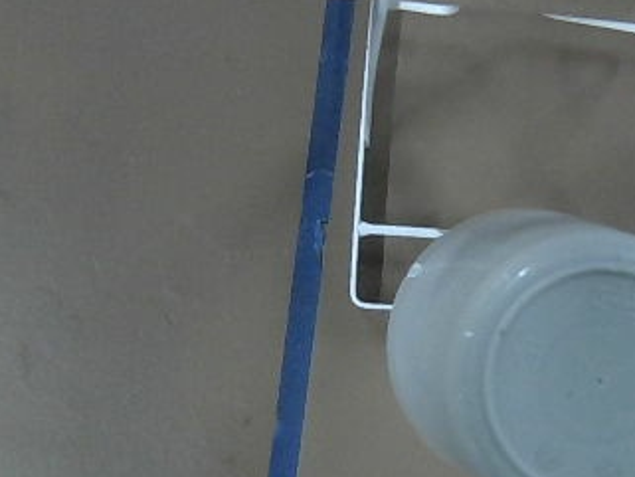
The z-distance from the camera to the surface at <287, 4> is 0.327 m.
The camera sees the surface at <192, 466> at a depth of 0.324 m.
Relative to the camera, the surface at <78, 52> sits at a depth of 0.331 m.
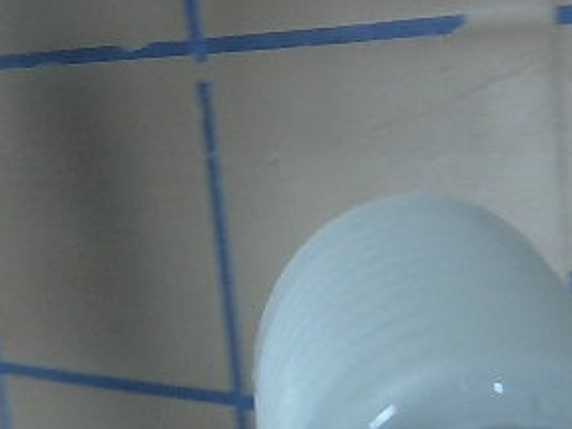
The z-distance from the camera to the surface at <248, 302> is 0.619 m.
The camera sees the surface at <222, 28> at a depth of 0.584 m.
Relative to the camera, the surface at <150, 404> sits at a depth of 0.690 m.
